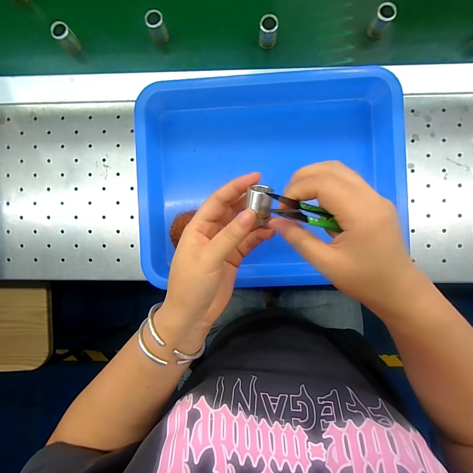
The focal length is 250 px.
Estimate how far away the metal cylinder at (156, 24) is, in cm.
34.0
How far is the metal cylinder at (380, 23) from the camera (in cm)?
32.8
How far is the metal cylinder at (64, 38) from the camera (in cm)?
34.3
